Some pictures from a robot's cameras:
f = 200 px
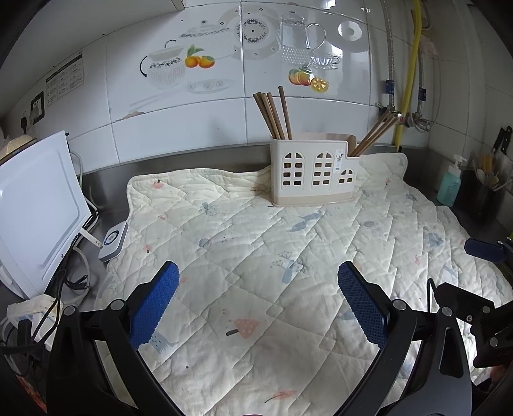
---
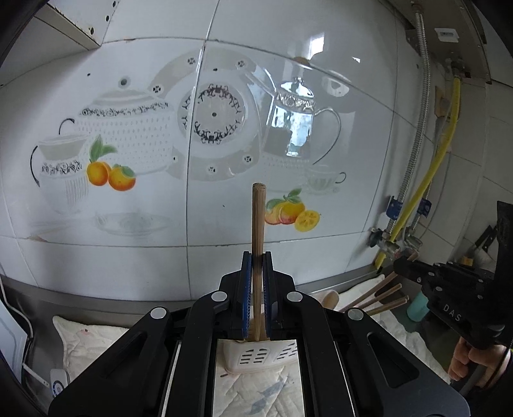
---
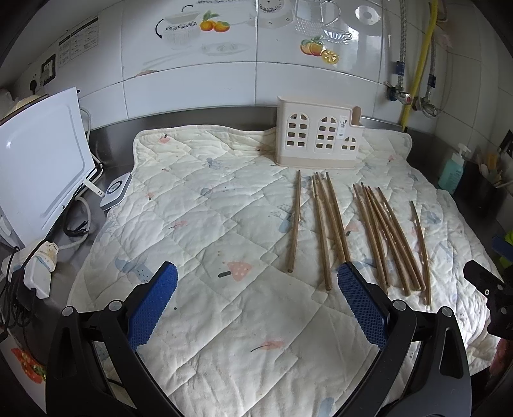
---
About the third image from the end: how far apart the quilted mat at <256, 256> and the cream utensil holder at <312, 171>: 0.200 m.
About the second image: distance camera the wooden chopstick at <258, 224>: 0.111 m.
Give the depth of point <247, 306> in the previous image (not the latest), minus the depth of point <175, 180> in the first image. -0.337 m.
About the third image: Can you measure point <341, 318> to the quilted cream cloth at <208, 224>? 0.208 m.
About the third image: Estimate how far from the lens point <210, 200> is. 0.315 m.
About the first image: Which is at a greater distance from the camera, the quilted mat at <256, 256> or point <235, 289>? The quilted mat at <256, 256>.
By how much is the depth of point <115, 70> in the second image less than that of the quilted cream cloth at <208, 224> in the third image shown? 0.144 m.
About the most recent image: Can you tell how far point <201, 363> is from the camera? 0.132 m.
